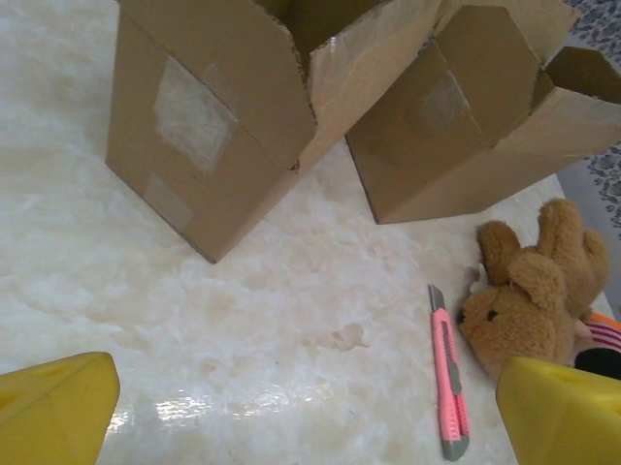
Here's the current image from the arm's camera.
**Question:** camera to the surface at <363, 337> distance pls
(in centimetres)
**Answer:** 39.9 centimetres

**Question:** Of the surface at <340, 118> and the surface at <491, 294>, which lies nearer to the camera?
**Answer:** The surface at <340, 118>

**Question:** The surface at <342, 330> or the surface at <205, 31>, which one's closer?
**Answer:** The surface at <205, 31>

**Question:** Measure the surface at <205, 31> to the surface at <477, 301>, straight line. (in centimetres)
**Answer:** 41.8 centimetres

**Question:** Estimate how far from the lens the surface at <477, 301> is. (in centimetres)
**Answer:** 45.8 centimetres

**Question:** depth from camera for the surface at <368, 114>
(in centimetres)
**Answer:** 45.9 centimetres

